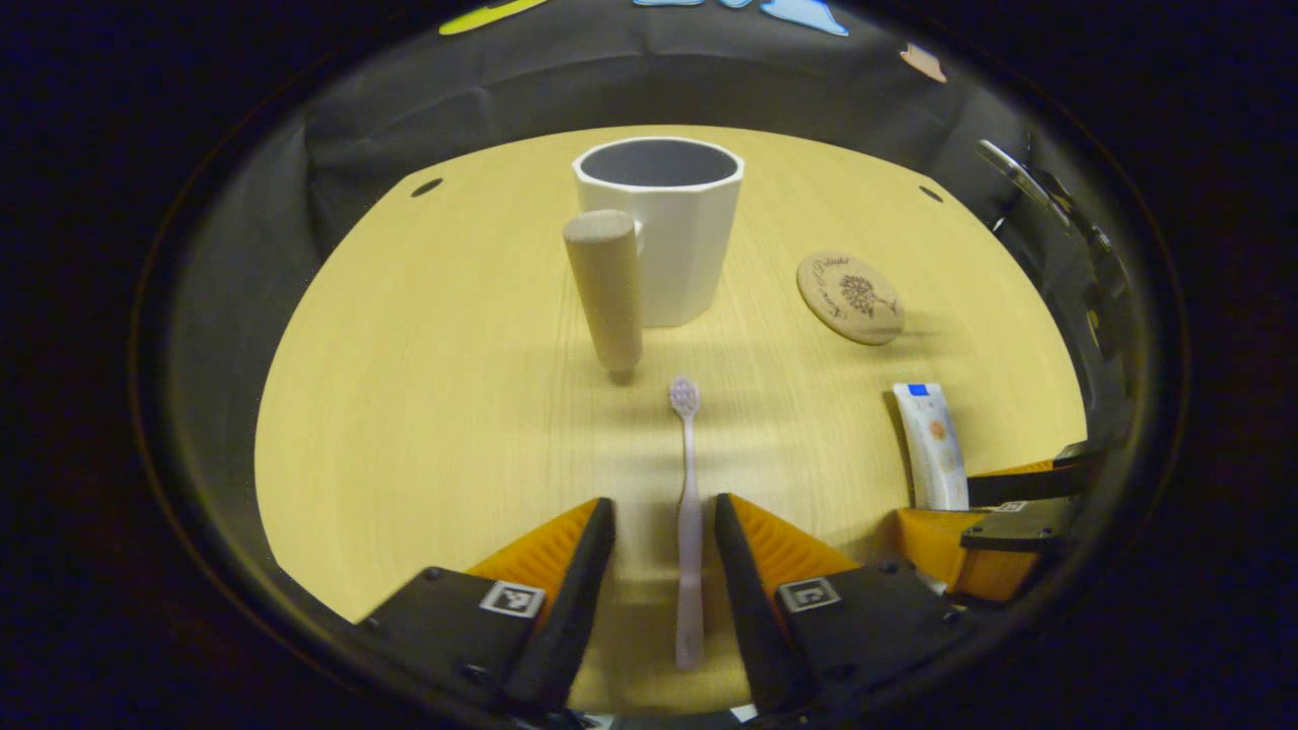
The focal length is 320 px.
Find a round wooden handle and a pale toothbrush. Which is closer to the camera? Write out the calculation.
Round wooden handle: pixel (604, 289), depth ~ 10.8 cm
Pale toothbrush: pixel (688, 518), depth ~ 14.5 cm
Depths: 10.8 < 14.5
Answer: round wooden handle
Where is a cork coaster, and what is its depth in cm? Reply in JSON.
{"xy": [851, 298], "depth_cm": 21.3}
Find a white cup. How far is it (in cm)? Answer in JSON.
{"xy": [669, 228], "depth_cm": 13.1}
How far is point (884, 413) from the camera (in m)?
0.171
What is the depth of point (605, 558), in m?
0.114
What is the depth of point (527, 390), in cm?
18.4
